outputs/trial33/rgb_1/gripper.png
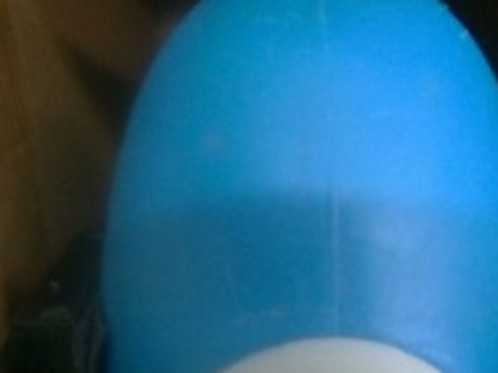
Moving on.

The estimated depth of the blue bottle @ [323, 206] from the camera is 2.7 inches.
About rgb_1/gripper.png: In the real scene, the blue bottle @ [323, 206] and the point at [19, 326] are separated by 1.5 inches, point to point.
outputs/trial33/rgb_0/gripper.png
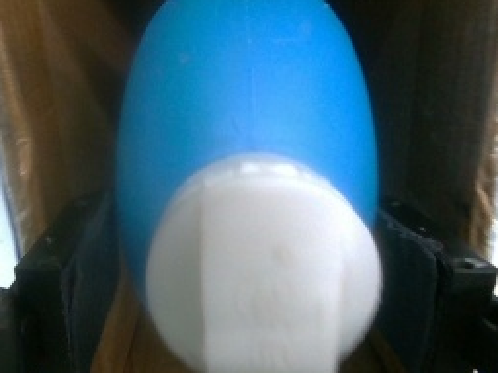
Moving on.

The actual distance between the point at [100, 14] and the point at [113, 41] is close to 0.6 inches.
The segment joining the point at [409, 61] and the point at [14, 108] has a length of 3.8 inches.
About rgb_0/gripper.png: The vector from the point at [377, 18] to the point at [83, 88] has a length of 3.6 inches.
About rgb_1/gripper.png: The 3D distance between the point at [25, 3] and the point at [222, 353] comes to 2.5 inches.
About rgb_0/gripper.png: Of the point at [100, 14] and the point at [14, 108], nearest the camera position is the point at [14, 108].
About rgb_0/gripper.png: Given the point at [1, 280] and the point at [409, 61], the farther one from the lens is the point at [1, 280].
